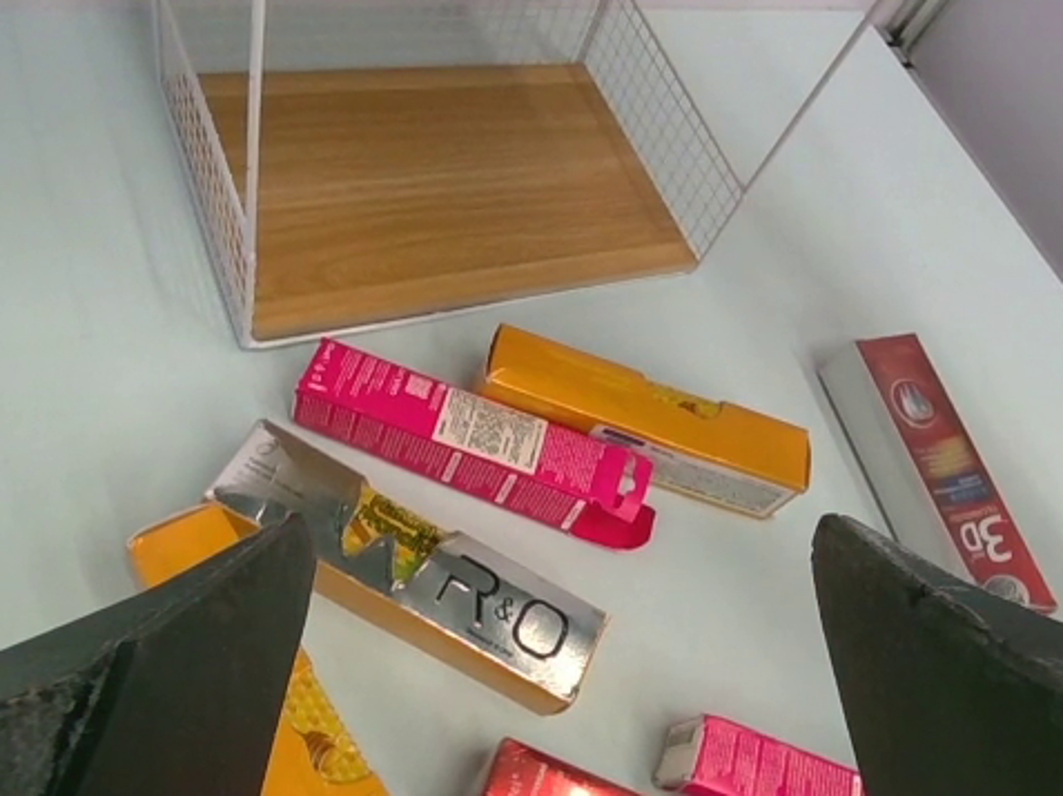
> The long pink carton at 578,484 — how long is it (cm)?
~19.3 centimeters
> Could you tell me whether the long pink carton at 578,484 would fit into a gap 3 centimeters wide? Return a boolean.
False
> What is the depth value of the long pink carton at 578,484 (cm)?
~44.6 centimeters
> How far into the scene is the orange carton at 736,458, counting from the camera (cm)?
~47.1 centimeters
